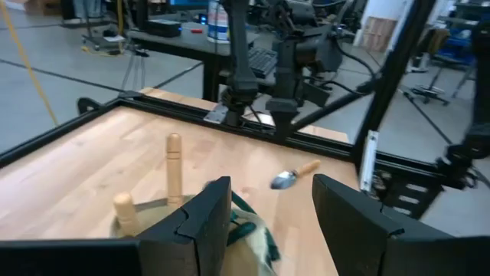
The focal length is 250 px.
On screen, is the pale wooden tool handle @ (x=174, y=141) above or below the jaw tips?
above

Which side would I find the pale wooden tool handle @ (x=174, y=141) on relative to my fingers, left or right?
left

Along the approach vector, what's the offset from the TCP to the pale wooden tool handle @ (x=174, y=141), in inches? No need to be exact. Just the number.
6

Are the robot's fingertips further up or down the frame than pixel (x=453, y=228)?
up

